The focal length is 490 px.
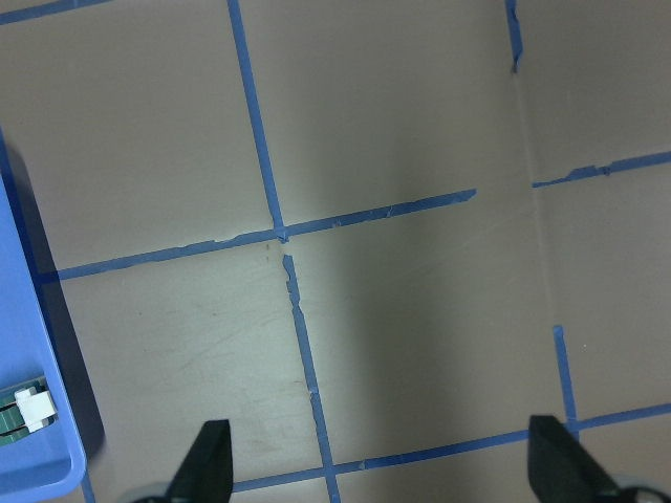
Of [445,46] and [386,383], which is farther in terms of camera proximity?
[386,383]

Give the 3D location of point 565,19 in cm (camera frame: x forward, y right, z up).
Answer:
(43.5, 20.4, 21.0)

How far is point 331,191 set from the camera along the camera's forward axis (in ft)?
1.483

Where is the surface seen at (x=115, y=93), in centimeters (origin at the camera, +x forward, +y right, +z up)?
(44.4, -20.4, 14.6)

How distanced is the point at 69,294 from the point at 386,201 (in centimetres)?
31.4

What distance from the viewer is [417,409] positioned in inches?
18.59

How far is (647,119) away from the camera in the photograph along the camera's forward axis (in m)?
0.443

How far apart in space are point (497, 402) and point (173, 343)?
318 mm

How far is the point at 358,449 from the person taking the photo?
477mm

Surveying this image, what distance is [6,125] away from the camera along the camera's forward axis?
17.64 inches

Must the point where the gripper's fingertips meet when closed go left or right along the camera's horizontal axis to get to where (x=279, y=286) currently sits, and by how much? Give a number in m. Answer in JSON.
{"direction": "left", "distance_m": 0.068}

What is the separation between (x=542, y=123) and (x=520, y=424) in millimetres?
288

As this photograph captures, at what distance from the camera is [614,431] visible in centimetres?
47.3

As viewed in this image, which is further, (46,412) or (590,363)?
(590,363)

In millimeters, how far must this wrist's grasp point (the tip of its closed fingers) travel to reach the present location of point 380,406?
326

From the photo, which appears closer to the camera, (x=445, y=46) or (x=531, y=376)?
(x=445, y=46)

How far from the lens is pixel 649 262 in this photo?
0.456 m

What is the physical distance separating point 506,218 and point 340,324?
0.185 m

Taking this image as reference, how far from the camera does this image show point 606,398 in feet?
1.542

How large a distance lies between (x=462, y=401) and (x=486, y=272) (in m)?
0.128

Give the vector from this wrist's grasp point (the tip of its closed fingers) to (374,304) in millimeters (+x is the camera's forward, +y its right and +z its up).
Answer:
(302, 22, 9)

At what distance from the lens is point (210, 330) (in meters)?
0.466

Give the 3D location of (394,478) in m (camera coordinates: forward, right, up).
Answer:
(0.480, 0.056, -0.222)

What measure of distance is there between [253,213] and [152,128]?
0.120 meters

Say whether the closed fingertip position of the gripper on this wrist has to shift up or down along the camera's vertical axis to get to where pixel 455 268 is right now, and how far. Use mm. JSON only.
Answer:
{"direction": "up", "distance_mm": 43}
